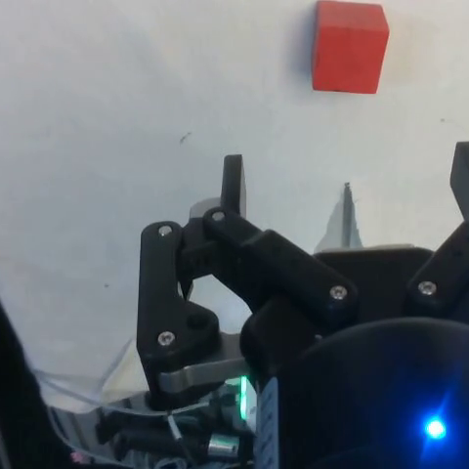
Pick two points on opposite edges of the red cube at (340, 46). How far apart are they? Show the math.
Physical size ≈ 5.1 cm
Edge pixels: (313, 44), (385, 50)
Size in the image = √((385 - 313)² + (50 - 44)²) = 72 px
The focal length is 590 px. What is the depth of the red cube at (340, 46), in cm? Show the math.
Depth = focal length · physical size / size in the image = 590 · 5.1 / 72 = 41.8 cm
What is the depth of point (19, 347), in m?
0.79
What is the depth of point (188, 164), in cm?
54.9
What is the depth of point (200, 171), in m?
0.55
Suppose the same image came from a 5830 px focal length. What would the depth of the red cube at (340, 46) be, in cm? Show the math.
Depth = focal length · physical size / size in the image = 5830 · 5.1 / 72 = 413.0 cm
